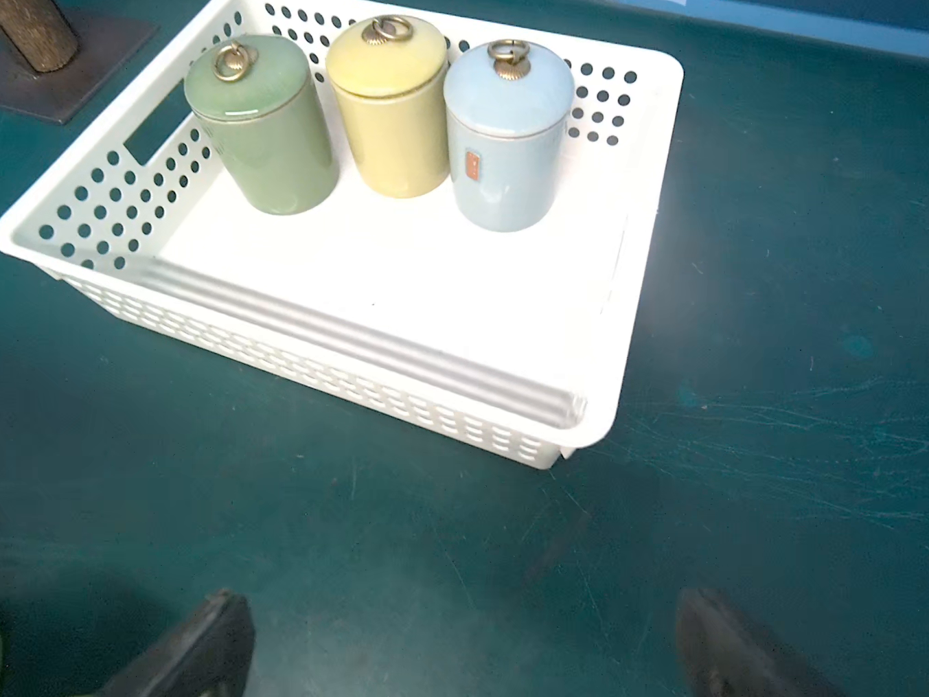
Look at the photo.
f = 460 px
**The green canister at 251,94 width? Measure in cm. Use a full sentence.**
The green canister at 251,94 measures 7.5 cm across.

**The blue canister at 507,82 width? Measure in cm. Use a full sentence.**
The blue canister at 507,82 measures 7.2 cm across.

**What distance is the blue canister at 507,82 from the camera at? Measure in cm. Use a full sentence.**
The range from the camera to the blue canister at 507,82 is 27.4 cm.

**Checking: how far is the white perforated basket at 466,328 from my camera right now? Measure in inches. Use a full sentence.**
Seen from the camera, the white perforated basket at 466,328 lies at a depth of 12.4 in.

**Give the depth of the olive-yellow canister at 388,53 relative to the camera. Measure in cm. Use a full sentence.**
Along the camera's viewing axis, the olive-yellow canister at 388,53 is 29.1 cm out.

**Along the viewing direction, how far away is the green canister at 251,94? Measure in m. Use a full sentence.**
Seen from the camera, the green canister at 251,94 lies at a depth of 0.285 m.

